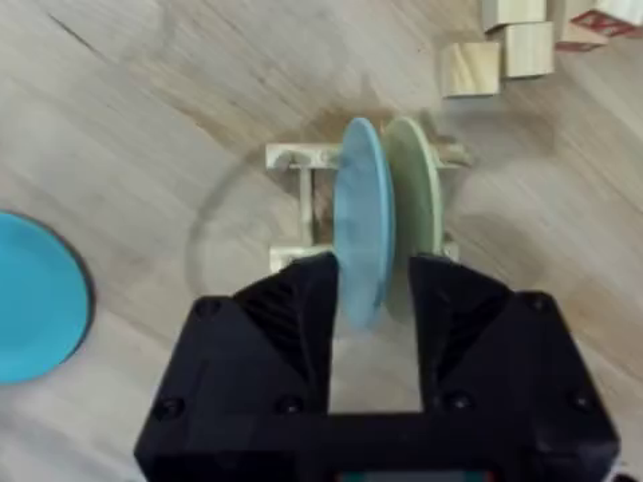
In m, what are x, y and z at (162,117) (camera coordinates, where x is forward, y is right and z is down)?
(0.316, -0.098, -0.077)

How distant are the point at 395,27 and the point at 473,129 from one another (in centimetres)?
8.3

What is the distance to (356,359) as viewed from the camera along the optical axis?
1.165ft

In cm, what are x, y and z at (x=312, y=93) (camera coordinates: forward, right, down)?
(31.3, -0.5, -9.5)

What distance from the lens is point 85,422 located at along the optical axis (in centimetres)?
36.0

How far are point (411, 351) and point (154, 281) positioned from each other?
0.607ft

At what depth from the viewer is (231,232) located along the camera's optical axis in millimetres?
333

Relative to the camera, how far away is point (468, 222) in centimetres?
33.5

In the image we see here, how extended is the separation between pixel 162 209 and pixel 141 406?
0.14 m

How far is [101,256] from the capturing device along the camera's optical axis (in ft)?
1.10

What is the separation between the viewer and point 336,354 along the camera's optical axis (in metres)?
0.35

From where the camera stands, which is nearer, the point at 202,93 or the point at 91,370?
the point at 202,93

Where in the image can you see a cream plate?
(414,194)

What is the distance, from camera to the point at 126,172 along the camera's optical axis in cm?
32.3

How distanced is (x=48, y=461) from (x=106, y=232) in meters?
0.17

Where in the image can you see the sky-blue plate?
(365, 241)

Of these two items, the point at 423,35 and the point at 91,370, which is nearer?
the point at 423,35

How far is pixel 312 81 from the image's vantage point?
312mm

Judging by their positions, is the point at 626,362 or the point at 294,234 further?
the point at 626,362
